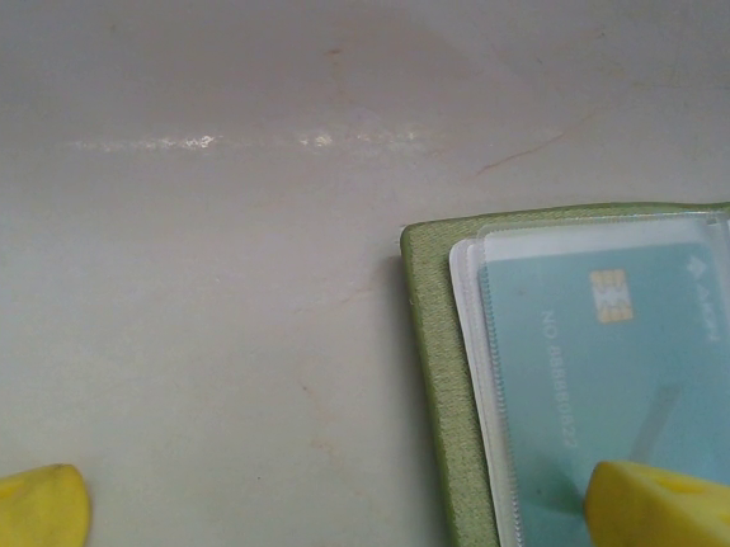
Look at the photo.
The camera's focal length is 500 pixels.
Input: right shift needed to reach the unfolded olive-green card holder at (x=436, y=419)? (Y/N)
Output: Y
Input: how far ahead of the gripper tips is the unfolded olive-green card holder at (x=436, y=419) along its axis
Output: 1.2 cm
